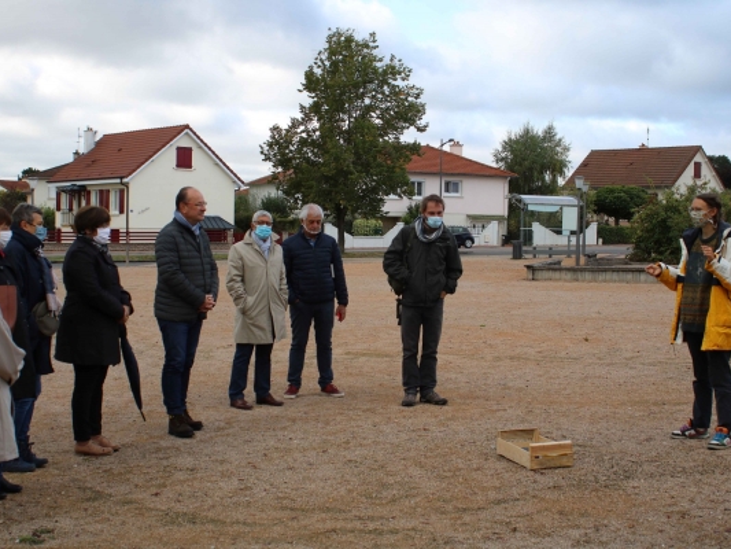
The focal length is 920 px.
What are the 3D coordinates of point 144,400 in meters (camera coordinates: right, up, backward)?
(-2.12, -1.20, -8.78)

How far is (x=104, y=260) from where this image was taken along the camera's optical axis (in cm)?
656

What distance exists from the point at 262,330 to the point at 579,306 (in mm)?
10532

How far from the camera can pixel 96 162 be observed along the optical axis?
56373mm

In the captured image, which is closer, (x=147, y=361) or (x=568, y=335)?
(x=147, y=361)

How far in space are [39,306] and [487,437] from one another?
3.40m

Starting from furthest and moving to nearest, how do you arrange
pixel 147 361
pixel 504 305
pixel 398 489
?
pixel 504 305, pixel 147 361, pixel 398 489

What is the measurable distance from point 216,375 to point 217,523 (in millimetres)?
5184

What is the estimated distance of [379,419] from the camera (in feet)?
25.3

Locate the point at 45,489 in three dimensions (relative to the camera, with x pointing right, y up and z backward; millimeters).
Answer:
(-2007, -1348, -5746)

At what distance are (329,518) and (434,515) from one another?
1.93ft

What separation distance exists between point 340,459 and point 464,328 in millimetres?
8157

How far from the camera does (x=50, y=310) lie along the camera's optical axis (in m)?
6.22

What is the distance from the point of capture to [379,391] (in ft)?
30.0

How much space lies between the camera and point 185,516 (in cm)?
519

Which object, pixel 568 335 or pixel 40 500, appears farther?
pixel 568 335

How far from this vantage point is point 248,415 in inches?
315

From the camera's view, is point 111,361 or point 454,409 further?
point 454,409

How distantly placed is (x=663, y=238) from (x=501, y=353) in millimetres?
17457

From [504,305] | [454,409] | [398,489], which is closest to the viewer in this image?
[398,489]

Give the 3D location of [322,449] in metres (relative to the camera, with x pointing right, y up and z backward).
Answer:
(-0.31, -1.27, -6.68)

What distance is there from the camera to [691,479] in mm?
5884

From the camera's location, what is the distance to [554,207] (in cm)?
3564
